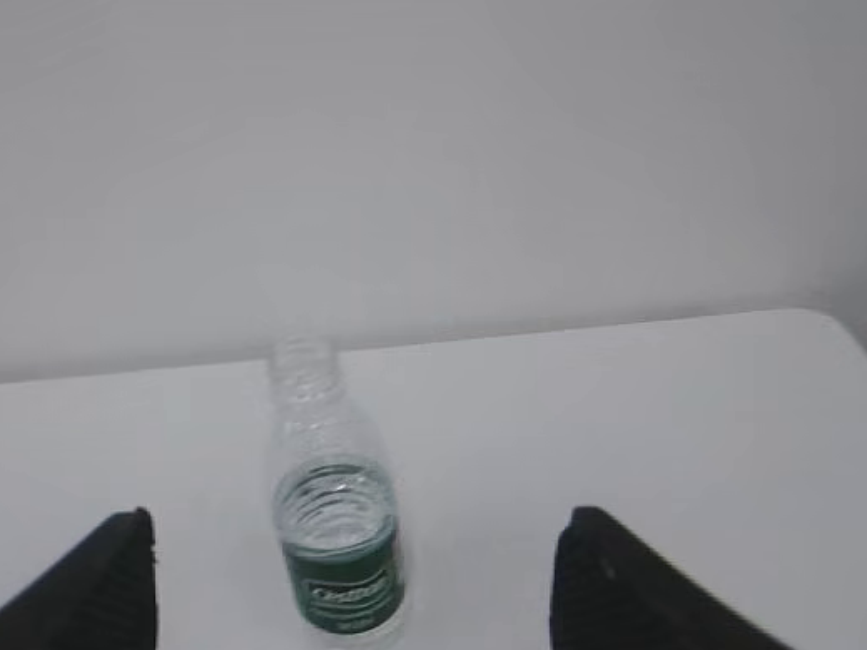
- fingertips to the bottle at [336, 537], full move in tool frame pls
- 0.1 inches left, 5.9 inches down, 8.0 inches forward
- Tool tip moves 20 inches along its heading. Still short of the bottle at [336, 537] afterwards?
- no
